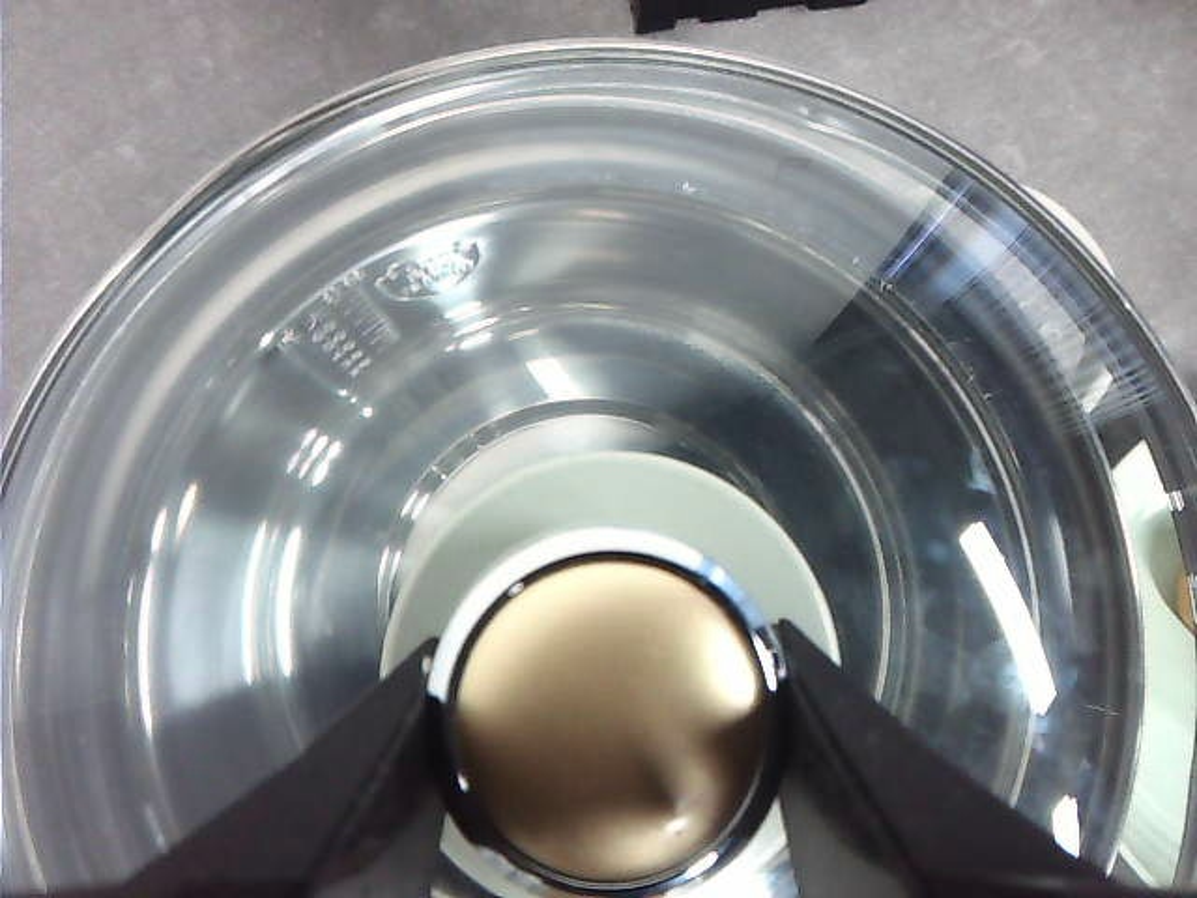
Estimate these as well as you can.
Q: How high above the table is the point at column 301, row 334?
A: About 14.1 cm.
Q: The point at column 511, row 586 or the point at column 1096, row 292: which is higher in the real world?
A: The point at column 511, row 586.
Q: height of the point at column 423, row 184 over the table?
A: About 15.7 cm.
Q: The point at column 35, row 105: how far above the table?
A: About 0.0 cm.
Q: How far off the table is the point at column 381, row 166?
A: About 16.2 cm.
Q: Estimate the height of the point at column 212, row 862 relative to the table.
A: About 25.4 cm.
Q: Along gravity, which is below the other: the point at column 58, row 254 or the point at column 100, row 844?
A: The point at column 58, row 254.
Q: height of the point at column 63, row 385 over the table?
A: About 16.5 cm.
